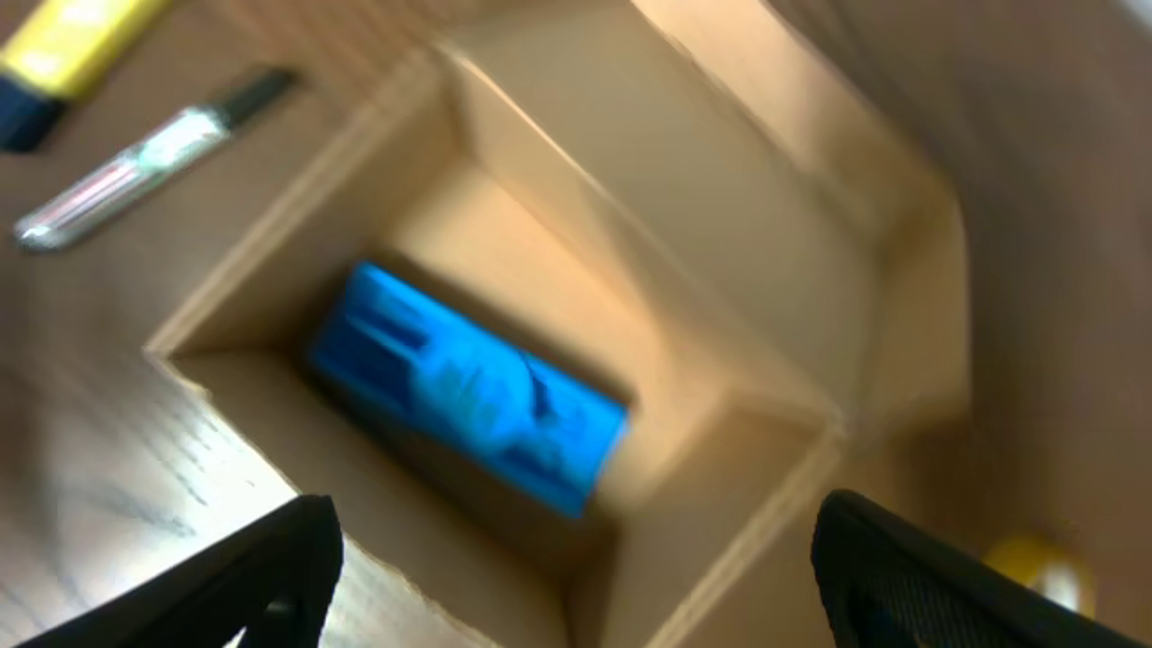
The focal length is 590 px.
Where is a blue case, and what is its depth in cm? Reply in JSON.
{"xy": [422, 368], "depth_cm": 26.8}
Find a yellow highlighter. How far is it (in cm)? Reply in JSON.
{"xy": [78, 33], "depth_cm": 26.0}
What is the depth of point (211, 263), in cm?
27.9
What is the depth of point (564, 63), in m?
0.222
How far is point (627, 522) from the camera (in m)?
0.289
